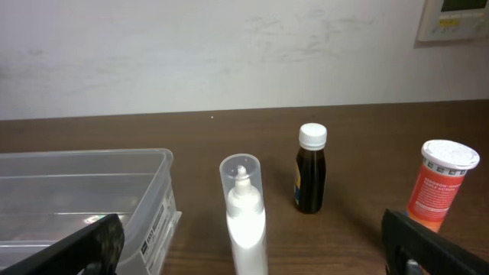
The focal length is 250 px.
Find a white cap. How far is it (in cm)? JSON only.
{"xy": [312, 137], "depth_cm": 27.3}
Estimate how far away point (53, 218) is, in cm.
34.3
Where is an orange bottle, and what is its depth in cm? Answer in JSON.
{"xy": [438, 183], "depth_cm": 19.5}
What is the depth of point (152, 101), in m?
0.64
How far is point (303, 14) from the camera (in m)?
0.52
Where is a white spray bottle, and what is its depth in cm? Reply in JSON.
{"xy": [244, 218], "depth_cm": 18.5}
